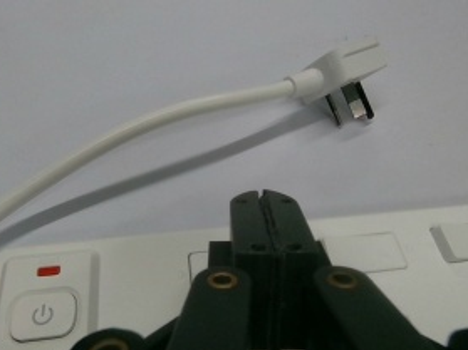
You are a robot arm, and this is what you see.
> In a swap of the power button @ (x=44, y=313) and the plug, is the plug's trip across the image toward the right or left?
left
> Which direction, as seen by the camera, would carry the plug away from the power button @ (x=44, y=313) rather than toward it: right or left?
right
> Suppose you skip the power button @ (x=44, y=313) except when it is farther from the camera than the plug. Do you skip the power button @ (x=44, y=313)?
yes
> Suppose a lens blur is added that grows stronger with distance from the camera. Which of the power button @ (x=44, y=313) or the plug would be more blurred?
the plug
